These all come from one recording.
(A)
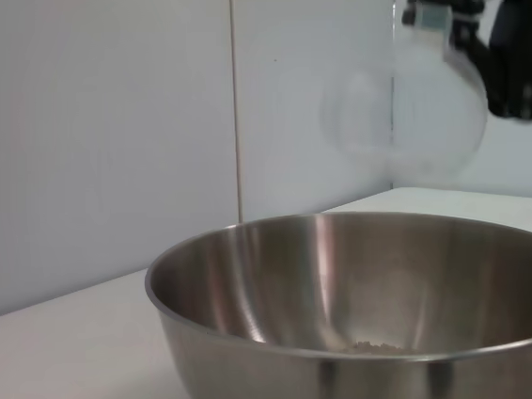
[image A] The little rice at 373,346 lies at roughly 36.9 centimeters from the camera.
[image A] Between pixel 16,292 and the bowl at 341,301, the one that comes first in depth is the bowl at 341,301.
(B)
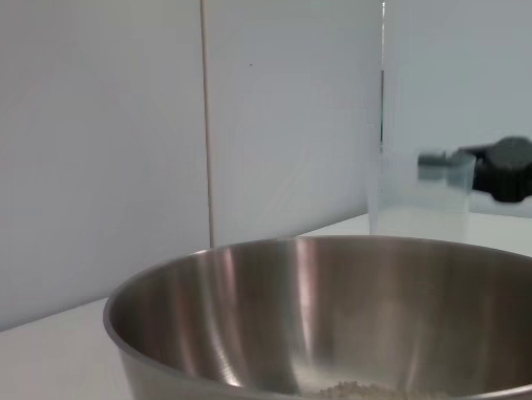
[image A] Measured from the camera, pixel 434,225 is 36.9 centimeters away.
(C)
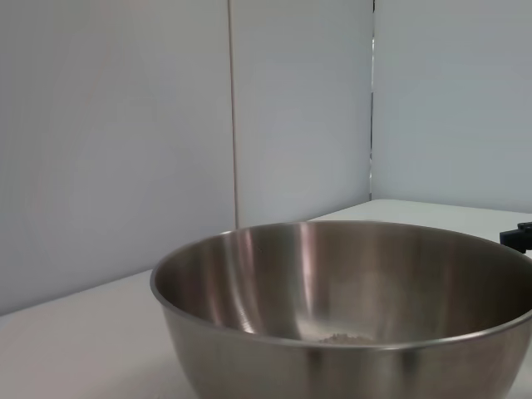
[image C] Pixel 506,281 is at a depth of 29.9 centimeters.
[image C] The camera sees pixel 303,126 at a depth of 79.8 centimeters.
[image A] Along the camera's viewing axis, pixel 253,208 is 71.3 centimeters out.
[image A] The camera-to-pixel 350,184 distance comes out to 88.8 centimeters.
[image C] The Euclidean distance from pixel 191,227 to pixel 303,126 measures 27.0 centimeters.
